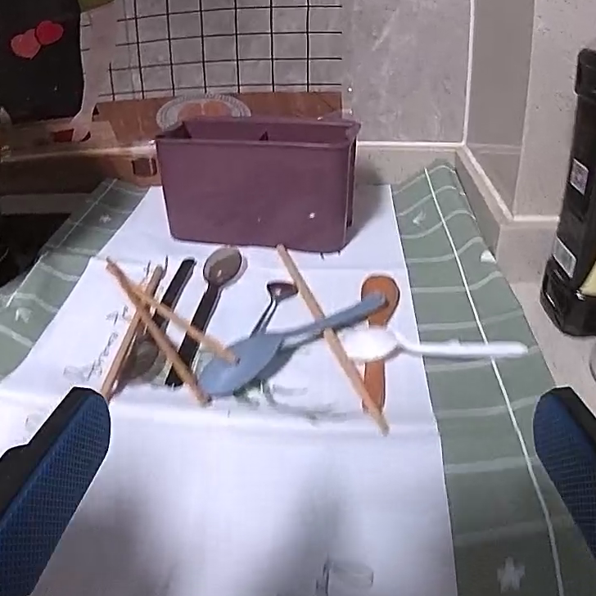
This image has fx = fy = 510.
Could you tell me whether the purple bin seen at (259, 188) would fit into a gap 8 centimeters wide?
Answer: no
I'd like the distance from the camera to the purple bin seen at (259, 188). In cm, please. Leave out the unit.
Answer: 45.8
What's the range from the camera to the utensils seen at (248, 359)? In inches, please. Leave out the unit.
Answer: 12.8
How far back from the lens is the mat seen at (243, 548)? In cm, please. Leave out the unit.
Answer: 21.6
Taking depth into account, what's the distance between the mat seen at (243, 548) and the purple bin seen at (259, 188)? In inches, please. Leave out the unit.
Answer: 12.4
